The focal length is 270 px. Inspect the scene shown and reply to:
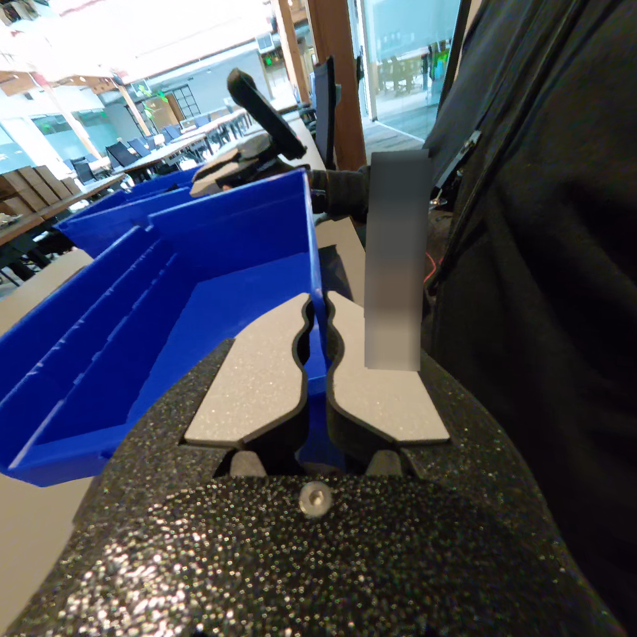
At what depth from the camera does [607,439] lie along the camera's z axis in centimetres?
12.7

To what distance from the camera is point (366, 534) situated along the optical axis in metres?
0.045

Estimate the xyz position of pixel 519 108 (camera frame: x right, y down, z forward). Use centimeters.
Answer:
(11.4, -11.9, 15.2)

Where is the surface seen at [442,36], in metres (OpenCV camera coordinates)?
(1.528, -3.484, 3.303)

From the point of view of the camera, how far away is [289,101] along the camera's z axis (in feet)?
15.680

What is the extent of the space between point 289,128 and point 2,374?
0.407 m

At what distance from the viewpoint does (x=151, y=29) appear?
4.608m

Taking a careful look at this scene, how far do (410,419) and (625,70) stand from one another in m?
0.170

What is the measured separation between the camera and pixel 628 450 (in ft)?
0.398

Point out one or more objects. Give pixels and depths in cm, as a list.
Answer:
- empty blue bin [241, 293]: 33.5 cm

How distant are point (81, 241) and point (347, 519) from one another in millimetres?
662

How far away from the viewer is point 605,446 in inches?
5.00

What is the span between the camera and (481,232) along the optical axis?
182 mm

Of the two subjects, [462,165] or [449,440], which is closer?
[449,440]

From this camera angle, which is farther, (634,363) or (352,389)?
(634,363)

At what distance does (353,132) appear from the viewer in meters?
1.542

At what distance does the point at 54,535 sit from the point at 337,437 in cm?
23.8

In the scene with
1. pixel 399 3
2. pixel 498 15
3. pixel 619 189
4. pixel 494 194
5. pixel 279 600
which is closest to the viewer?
pixel 279 600
